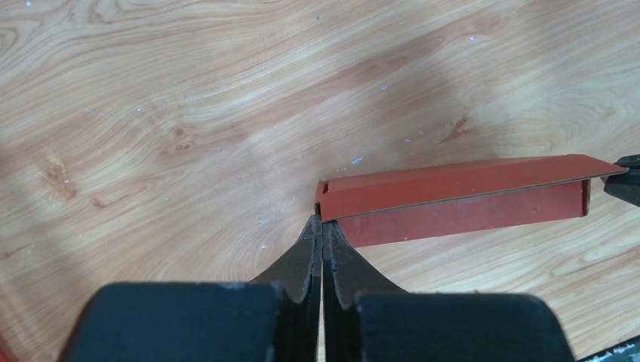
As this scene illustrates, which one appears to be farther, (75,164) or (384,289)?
(75,164)

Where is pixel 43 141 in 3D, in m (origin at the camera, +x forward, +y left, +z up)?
(0.224, 0.196, 0.030)

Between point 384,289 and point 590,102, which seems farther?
point 590,102

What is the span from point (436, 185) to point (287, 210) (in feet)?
0.386

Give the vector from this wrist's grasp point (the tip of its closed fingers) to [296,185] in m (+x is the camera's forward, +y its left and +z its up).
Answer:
(0.081, 0.020, 0.017)

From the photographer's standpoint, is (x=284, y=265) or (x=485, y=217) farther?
(x=485, y=217)

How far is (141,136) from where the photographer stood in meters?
0.225

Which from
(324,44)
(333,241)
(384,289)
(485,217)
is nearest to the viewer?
(384,289)

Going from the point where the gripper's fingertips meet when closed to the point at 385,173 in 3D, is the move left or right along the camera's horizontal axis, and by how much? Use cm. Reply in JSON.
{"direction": "right", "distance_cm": 4.3}

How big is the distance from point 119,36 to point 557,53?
0.301 m

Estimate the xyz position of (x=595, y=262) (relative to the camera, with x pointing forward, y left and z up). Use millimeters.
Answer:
(241, -202, -58)

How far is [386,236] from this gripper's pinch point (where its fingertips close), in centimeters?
3.1

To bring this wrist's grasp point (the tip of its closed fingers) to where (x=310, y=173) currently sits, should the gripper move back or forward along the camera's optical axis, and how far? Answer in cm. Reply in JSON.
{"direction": "forward", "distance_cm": 8.1}

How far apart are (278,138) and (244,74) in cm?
4.9

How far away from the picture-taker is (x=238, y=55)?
0.724 ft

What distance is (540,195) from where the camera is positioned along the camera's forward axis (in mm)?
150

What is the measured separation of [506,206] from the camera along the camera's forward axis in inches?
5.97

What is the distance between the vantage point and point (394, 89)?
0.225m

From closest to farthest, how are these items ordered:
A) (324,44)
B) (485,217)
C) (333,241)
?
(333,241), (485,217), (324,44)

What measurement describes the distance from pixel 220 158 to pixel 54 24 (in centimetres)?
14.0

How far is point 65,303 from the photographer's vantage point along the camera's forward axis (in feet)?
0.773

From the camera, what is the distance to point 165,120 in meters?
0.224

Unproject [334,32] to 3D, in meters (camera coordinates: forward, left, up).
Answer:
(0.221, -0.006, 0.103)

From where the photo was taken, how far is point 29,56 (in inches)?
8.56

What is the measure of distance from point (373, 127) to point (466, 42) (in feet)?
0.283

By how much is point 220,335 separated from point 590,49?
296mm

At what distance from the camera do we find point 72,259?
233 millimetres
